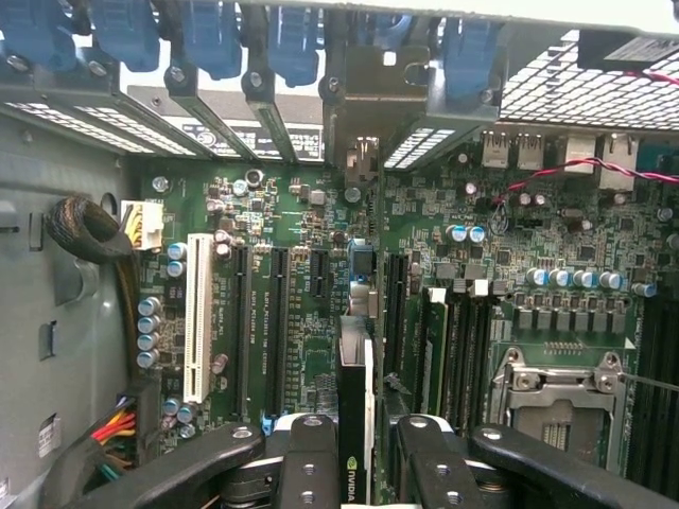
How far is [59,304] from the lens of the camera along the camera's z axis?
0.17 meters

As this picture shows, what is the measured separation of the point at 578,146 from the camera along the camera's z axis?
0.19 metres

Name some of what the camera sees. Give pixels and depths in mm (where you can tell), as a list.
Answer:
- motherboard (317, 229): 221 mm
- perforated grille (573, 85): 137 mm
- gpu (355, 423)

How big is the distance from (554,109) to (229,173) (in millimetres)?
153

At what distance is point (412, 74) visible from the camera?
10.6cm

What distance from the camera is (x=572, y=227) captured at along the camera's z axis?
0.22 m

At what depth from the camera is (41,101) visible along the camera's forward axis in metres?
0.12

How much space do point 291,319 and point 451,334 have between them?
0.09m

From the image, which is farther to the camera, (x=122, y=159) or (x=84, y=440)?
(x=122, y=159)

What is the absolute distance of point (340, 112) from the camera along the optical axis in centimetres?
11.7

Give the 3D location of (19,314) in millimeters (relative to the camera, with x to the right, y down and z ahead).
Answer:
(-113, 19, 146)

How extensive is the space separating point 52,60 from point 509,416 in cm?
24.6

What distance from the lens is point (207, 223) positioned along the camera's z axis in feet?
0.72

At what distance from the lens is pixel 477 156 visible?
20.9 cm

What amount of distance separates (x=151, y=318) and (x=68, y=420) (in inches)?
2.27

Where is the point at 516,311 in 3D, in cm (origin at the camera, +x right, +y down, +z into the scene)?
(9.6, 2.8, 22.6)

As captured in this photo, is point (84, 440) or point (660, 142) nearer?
point (84, 440)
